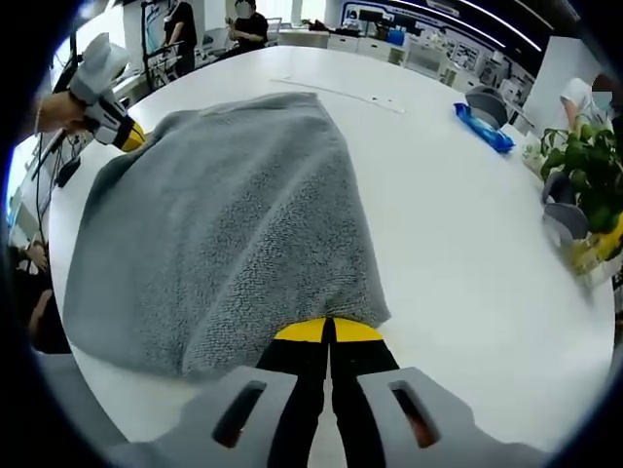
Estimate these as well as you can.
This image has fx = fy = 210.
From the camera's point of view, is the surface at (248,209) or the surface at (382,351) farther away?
surface at (248,209)
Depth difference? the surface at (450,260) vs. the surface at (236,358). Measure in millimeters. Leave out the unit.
56
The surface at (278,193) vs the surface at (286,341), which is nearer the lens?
surface at (286,341)
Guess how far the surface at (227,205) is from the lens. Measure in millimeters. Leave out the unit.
150
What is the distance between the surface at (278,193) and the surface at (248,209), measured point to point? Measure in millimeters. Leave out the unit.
26
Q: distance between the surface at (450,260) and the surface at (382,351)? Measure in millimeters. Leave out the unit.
117
